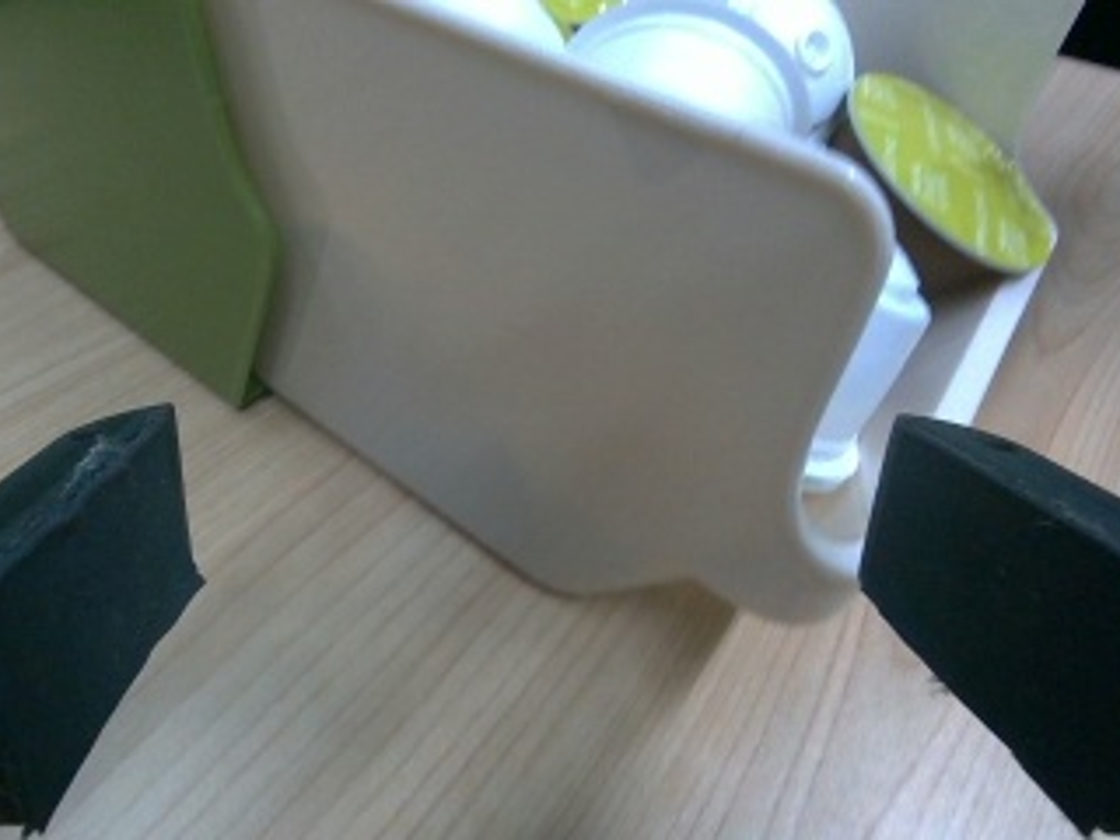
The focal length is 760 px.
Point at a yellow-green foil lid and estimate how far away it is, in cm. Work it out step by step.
Pixel: (946, 169)
Edge pixels: (859, 83), (1039, 264)
Span in the image = sqrt((1039 - 859)**2 + (264 - 83)**2) = 255 px
Actual span ~ 5.2 cm
Depth = focal length * actual span / span in the image = 760 * 5.2 / 255 = 15.5 cm
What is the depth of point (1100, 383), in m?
0.215
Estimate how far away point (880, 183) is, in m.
0.145
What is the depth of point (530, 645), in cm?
16.0
